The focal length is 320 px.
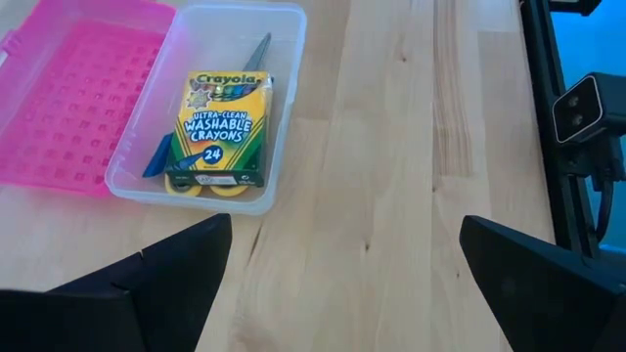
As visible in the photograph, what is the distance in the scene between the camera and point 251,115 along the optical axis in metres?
0.25

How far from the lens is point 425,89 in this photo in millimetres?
310

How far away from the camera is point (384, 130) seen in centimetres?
29.2

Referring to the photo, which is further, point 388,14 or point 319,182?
point 388,14

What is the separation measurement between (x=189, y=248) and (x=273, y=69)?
0.889ft

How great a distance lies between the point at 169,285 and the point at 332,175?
0.21m

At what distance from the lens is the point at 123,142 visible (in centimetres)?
25.8

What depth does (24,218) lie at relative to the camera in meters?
0.27

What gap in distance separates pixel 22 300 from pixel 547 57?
0.42 m

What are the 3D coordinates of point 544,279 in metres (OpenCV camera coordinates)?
(0.053, 0.023, 0.072)

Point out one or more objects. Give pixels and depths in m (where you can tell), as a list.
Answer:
- clear plastic box [285,59]
- yellow-green crayon box [220,128]: 0.249 m

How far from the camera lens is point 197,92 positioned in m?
0.27

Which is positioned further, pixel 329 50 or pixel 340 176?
pixel 329 50

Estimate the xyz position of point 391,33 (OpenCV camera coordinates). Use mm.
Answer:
(83, -160, 344)

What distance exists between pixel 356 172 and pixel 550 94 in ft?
0.66

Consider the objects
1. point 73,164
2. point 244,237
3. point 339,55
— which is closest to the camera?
point 244,237

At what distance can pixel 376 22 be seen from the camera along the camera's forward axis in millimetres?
352

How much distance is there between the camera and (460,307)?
0.23 meters
